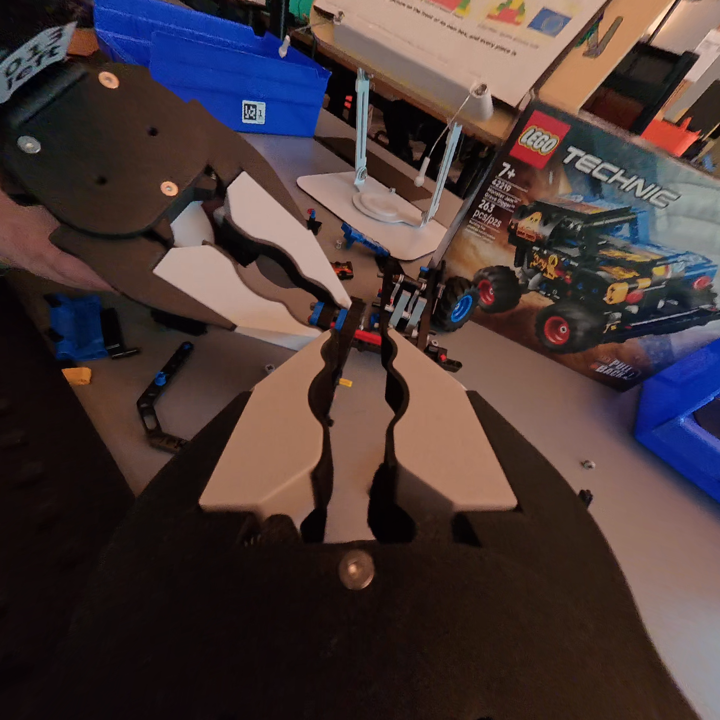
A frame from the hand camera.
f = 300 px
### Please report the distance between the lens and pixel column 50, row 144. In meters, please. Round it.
0.11 m

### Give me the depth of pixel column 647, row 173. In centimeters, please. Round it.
22 cm

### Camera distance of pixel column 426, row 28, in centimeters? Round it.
31 cm

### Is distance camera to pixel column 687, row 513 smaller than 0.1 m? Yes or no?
No

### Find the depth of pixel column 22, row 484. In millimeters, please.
136 mm

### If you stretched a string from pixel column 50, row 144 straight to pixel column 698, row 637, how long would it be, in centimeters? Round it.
44 cm

